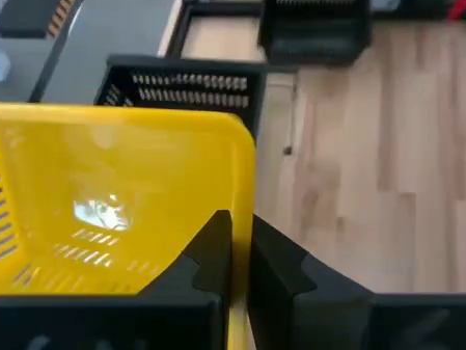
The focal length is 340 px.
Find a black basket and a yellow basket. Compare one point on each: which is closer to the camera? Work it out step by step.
Black basket: pixel (149, 81), depth ≈ 33.0 cm
Yellow basket: pixel (38, 199), depth ≈ 18.3 cm
Compare the depths: 18.3 < 33.0
Closer: yellow basket
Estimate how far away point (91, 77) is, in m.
1.75
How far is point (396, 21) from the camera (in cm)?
51.3
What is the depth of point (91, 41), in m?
1.86
